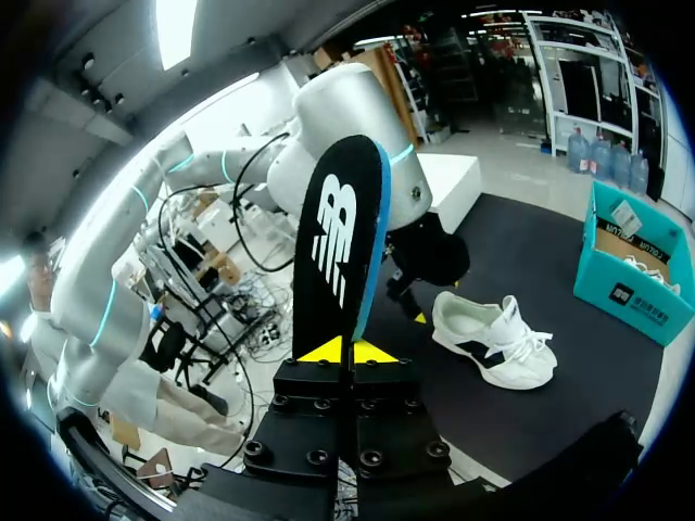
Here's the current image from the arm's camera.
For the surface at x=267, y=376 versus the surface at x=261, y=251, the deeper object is the surface at x=261, y=251.
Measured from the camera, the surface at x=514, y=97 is 2.13 metres away.
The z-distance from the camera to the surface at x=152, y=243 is 1.30 metres.
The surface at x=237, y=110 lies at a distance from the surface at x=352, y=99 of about 4.99 metres.
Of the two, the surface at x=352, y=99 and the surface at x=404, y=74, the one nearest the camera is the surface at x=352, y=99.
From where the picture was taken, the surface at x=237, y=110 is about 3.59 metres away.
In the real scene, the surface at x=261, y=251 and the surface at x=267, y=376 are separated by 1.85 metres, point to point.
